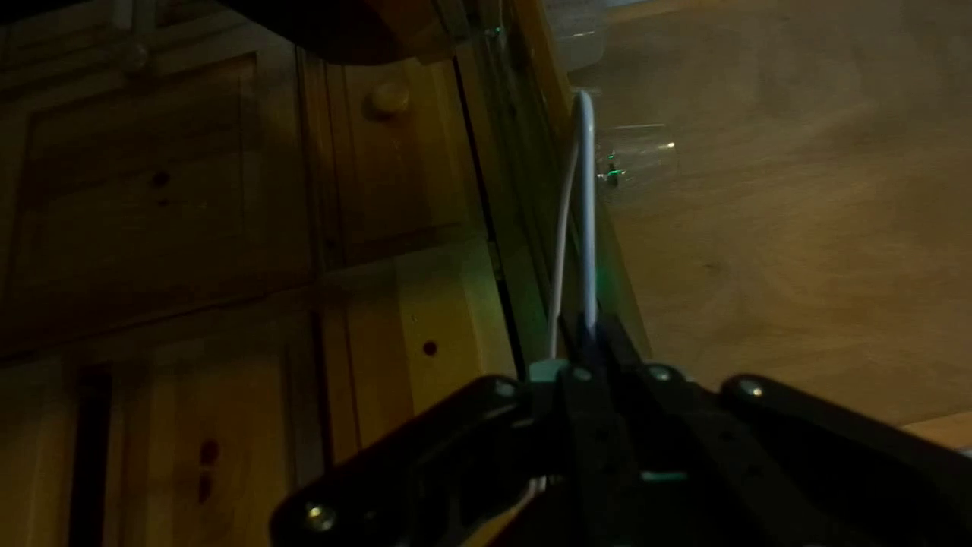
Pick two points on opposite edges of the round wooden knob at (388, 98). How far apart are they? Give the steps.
True span ~ 4.4 cm
Endpoints: (370, 98), (408, 98)
Span in the image = 408 - 370 = 38 px
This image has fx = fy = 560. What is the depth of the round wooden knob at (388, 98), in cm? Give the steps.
Distance = focal length * true span / span in the image = 560 * 4.4 / 38 = 64.8 cm
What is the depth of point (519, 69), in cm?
59.0
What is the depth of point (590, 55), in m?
0.91
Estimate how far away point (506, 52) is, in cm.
60.8
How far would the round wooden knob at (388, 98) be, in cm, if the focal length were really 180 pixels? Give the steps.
Distance = focal length * true span / span in the image = 180 * 4.4 / 38 = 20.8 cm
